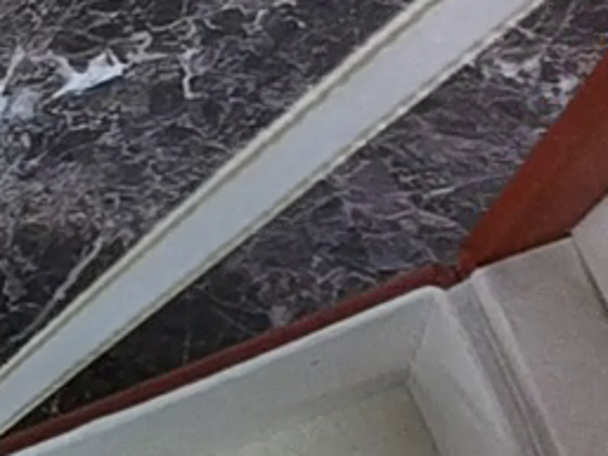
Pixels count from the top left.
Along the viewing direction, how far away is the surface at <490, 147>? approximately 19.5 cm
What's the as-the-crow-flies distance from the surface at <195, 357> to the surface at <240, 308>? approximately 1.5 cm
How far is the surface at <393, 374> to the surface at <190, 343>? approximately 4.9 cm
